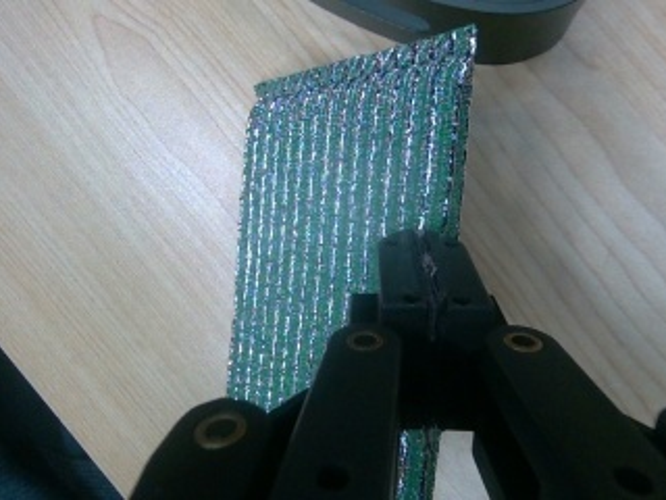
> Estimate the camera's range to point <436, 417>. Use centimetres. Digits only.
8.0
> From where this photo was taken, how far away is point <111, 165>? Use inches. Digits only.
7.6
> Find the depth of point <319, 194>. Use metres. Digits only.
0.155
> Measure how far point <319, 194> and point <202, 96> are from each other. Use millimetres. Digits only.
69
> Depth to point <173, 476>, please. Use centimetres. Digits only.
5.2
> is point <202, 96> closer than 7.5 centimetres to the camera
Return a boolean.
false
